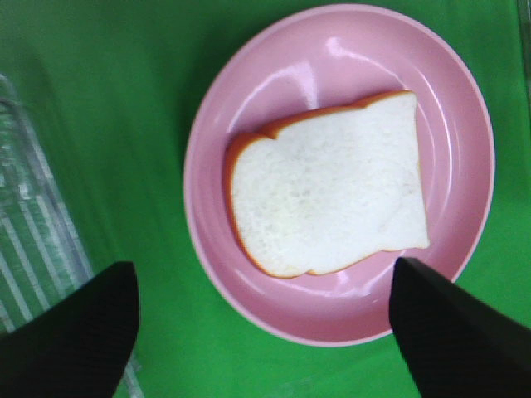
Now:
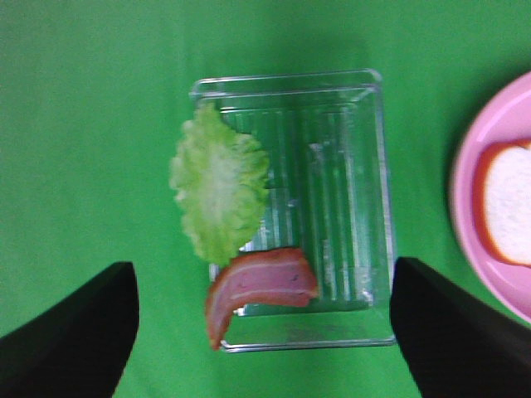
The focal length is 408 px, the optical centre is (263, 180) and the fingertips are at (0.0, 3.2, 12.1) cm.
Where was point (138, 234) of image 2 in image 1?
out of view
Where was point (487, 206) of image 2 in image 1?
[238, 221]
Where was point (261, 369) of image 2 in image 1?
out of view
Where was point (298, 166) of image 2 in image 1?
out of view
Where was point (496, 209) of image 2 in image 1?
[250, 222]
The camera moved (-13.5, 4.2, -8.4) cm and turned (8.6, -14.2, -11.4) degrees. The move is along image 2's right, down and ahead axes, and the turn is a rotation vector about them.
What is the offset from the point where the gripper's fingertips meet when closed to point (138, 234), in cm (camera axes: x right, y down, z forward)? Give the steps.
Same point in image 1: out of view, so can't triangulate
Depth by eye: about 34.1 cm
Right of the camera = (x - centre x) * depth / focal length = (138 - 263) * 34.1 / 408 = -10.4 cm
Down from the camera = (y - centre y) * depth / focal length = (234 - 180) * 34.1 / 408 = 4.5 cm
From the fingertips = (right, down, depth) - fingertips = (-10.4, 4.5, 34.1) - (0.0, 3.2, 12.1) = (-10.4, 1.3, 22.0) cm
Would the fingertips close on that exact spot? no
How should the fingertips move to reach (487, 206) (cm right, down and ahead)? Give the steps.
Same point in image 1: (238, 221)
Lens distortion: small
With the camera's turn undone = (238, 221) rotated by (-8.6, 14.2, 11.4) degrees = (326, 289)
Parallax in x = 326 - 487 = -161 px
Pixels from centre = 326 - 263 = 63 px
Depth = (focal length * move right - pixels from centre * move ahead) / parallax = (408 * (-13.5) - 63 * (-8.4)) / (-161) = (-5508 - (-529.2)) / (-161) = -4978.8 / (-161) = 30.9 cm
Right of the camera: about 16.7 cm
Down from the camera: about 1.9 cm
From the fingertips = (right, down, depth) - fingertips = (16.7, 1.9, 30.9) - (0.0, 3.2, 12.1) = (16.7, -1.3, 18.8) cm
Would the fingertips close on that exact spot? no
